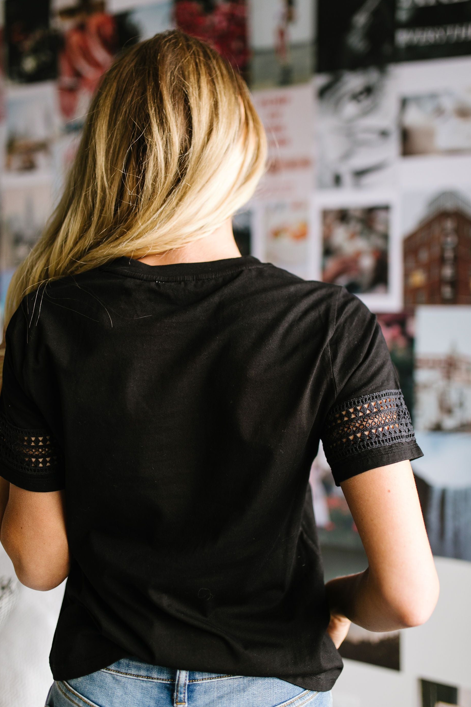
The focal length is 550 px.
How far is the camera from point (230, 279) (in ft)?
2.08

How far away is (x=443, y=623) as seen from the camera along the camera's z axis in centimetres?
141

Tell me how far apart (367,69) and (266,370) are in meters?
1.15

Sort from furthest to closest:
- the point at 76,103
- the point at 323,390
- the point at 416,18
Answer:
the point at 76,103 → the point at 416,18 → the point at 323,390

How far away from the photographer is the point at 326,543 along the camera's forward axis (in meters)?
1.55

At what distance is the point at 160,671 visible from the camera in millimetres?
669

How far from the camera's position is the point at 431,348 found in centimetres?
141

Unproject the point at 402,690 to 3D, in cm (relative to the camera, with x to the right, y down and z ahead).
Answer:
(44, 89, 147)

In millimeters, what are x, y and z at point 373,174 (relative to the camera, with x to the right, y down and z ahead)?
(367, -474, 1444)

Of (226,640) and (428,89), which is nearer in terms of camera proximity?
(226,640)

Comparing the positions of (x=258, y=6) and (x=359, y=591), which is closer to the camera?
(x=359, y=591)

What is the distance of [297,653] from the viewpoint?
27.0 inches

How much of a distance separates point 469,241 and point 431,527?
0.73 meters

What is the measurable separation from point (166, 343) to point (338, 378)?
20 cm

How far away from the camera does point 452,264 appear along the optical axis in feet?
4.51

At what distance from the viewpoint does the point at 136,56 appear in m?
0.72

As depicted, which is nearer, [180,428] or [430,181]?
[180,428]

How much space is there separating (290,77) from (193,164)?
1020 millimetres

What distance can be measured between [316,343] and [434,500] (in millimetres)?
986

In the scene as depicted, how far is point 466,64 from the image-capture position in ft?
4.34

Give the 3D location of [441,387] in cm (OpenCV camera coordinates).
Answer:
(53, 9, 141)

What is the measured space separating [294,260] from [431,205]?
0.38 m

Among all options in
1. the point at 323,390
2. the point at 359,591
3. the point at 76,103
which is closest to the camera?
the point at 323,390
